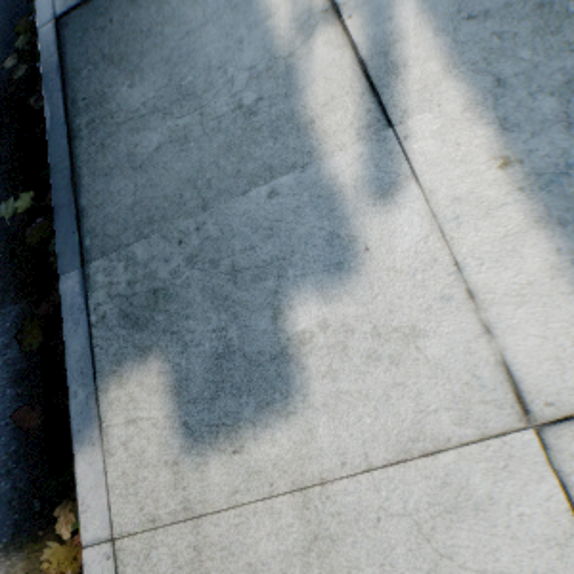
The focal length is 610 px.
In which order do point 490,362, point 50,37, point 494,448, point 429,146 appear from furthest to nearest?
point 50,37 > point 429,146 > point 490,362 > point 494,448

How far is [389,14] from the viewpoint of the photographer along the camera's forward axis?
2.69m

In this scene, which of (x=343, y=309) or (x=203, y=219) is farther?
(x=203, y=219)

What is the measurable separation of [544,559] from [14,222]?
9.11ft

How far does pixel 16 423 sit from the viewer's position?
2505mm

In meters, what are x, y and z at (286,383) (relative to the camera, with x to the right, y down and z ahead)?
(-0.01, 0.33, 2.06)

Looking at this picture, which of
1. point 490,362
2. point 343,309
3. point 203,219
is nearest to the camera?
point 490,362

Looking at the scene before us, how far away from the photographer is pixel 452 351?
6.46 feet

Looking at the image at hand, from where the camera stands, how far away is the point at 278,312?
2194 millimetres

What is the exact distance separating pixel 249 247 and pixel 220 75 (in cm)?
94

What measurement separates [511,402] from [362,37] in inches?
62.4

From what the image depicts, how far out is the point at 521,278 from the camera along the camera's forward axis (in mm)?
2022

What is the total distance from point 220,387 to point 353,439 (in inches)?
19.2

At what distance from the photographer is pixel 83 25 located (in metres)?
3.36

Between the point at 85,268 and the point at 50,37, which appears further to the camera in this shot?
the point at 50,37

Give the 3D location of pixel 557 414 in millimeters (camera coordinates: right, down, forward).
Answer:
(708, 357, 1812)

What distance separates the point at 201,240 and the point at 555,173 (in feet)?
3.92

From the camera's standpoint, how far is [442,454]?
1.83 m

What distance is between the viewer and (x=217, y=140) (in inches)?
105

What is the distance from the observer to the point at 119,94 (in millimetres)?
3003

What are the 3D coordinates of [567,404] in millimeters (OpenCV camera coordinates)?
(732, 331, 1819)

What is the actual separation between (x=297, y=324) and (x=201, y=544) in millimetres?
800

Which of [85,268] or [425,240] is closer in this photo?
[425,240]
